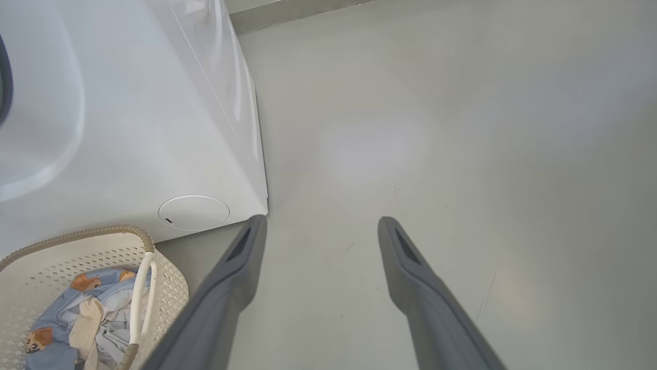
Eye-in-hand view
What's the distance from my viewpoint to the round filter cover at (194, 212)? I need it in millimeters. 444 mm
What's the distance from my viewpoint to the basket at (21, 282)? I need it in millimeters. 391 mm
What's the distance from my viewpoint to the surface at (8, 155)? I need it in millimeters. 297 mm
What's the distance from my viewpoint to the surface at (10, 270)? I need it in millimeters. 375 mm
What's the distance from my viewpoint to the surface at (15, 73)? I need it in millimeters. 230 mm
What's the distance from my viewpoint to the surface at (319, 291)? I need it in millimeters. 430 mm
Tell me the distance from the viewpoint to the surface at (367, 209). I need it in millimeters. 496 mm
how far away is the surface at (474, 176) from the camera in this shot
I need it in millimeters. 507 mm
